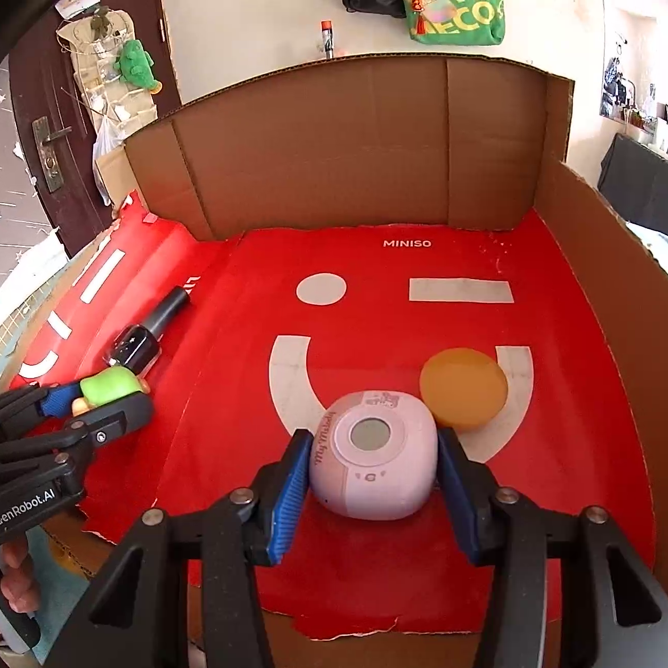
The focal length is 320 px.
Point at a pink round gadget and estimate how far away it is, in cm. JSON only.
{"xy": [373, 465], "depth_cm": 9.6}
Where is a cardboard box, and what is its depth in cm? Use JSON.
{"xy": [458, 142], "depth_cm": 17.2}
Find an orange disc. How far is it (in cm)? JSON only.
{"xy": [464, 388], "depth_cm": 12.3}
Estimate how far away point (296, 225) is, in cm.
24.2
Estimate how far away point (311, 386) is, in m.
0.149
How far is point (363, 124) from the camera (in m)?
0.171
